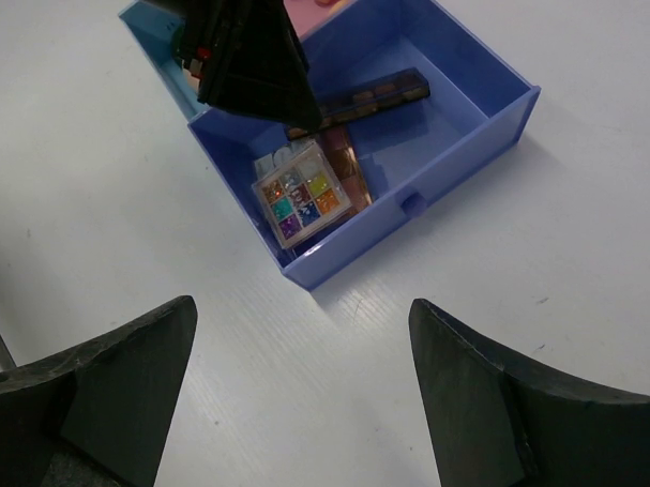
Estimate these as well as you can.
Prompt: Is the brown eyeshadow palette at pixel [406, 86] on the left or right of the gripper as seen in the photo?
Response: Right

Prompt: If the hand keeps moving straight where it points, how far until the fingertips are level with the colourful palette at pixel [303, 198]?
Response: ~18.6 cm

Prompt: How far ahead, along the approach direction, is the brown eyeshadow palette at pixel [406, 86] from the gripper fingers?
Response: ~27.2 cm

